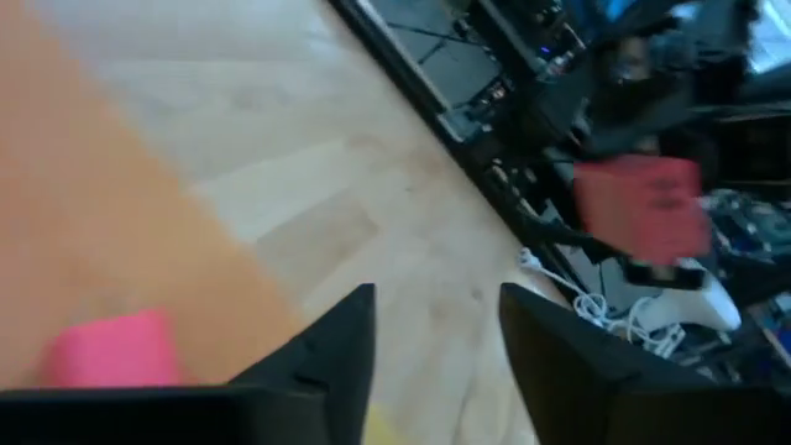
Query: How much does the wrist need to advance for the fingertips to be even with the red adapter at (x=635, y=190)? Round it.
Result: 4 inches
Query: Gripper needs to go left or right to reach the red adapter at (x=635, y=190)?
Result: right
